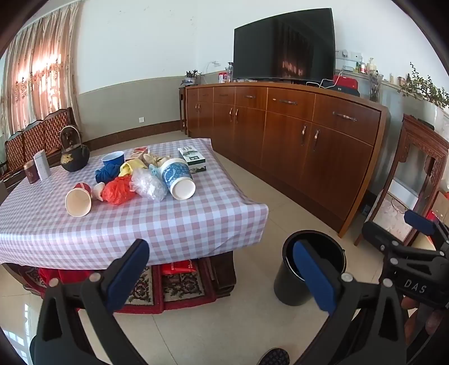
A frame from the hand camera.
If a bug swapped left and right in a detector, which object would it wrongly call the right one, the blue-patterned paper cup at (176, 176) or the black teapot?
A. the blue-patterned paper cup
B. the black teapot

B

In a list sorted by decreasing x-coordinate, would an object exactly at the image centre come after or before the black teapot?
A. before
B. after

A

